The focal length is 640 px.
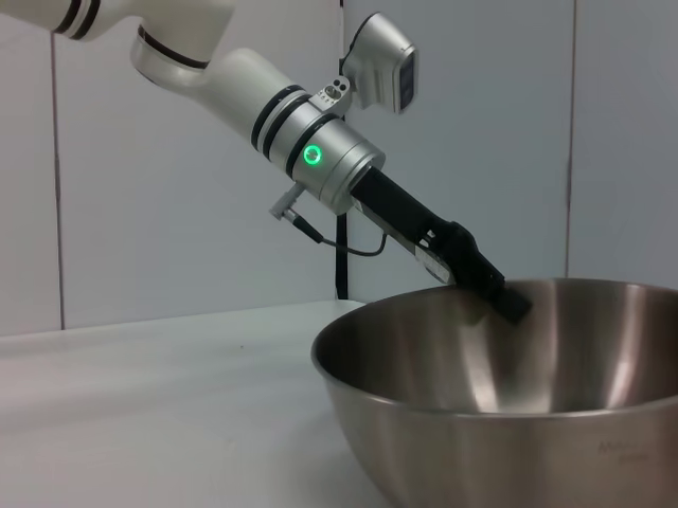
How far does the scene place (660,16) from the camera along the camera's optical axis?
57.9cm

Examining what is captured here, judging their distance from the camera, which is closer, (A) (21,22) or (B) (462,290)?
(B) (462,290)

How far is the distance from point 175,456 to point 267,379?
0.178 meters

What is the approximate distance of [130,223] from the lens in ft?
2.687

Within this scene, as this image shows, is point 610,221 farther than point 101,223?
No

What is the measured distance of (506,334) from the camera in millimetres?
429

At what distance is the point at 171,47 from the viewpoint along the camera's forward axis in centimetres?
46.5

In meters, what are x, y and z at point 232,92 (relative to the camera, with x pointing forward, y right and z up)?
(0.466, -0.082, 0.118)

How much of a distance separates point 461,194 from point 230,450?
1.550 ft

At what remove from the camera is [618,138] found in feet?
2.051

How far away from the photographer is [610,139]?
631 millimetres

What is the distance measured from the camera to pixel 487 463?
25.3cm

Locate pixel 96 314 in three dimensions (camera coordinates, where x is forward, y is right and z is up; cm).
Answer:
(81.2, -31.3, -7.5)

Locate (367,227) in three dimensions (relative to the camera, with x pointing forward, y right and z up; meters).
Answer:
(0.951, 0.031, 0.042)

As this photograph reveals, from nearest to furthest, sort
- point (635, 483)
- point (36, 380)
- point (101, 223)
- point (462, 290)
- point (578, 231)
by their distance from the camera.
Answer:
point (635, 483) < point (462, 290) < point (36, 380) < point (578, 231) < point (101, 223)

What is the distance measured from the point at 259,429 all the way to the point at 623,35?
1.594ft

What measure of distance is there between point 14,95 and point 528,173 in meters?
0.581

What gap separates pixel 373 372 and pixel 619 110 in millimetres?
387

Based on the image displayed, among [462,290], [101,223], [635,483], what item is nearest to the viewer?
[635,483]

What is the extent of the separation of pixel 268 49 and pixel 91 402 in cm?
55.9

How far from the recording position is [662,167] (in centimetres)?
59.5

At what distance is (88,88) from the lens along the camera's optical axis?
0.769 meters
